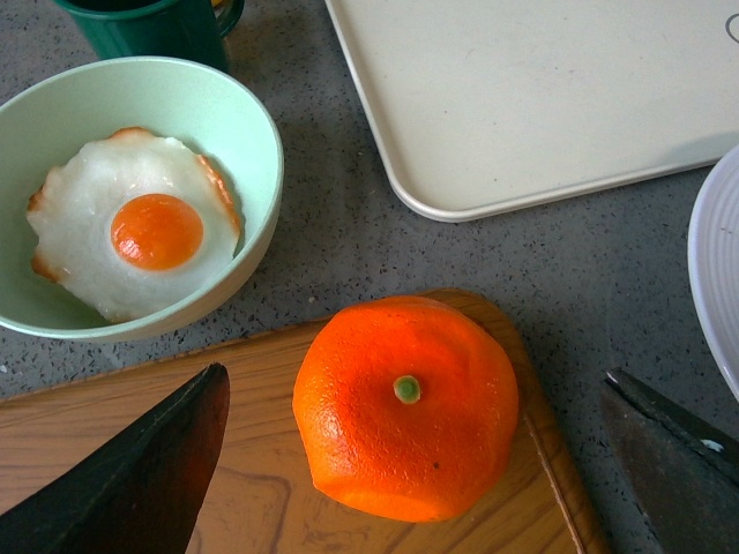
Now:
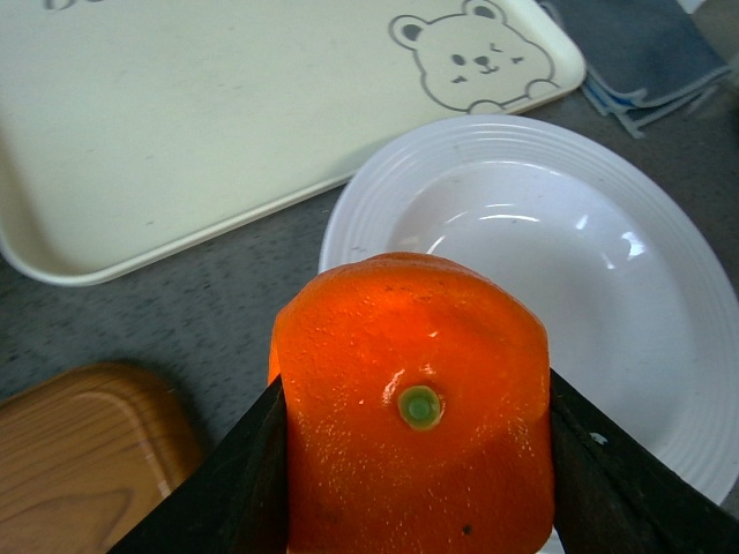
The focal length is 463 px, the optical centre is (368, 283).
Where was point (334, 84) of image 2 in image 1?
[664, 78]
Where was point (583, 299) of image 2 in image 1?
out of view
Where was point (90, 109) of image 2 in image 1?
[443, 77]
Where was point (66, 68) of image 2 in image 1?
[424, 42]
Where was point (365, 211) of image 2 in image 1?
[732, 196]
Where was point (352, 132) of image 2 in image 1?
[685, 125]
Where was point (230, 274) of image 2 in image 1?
[564, 237]
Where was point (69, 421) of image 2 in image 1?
hidden
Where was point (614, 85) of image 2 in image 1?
out of view
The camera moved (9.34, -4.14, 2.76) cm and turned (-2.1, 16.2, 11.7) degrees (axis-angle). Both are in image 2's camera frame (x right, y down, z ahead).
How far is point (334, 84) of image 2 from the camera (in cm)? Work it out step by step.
In image 1: (664, 78)
Lens distortion: small
With the camera's turn undone = (664, 78) rotated by (2.1, -16.2, -11.7) degrees = (466, 44)
Parallax in x = 466 − 334 = 132 px
Pixels from centre = 466 − 368 = 98 px
Depth = (focal length × move right − pixels from centre × move ahead) ÷ parallax = (463 × 9.34 − 98 × 2.76) ÷ 132 = (4324.42 − 270.48) ÷ 132 = 4053.94 ÷ 132 = 30.7 cm
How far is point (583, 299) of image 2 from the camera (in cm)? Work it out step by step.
In image 1: out of view, so can't triangulate
Depth ≈ 25.1 cm
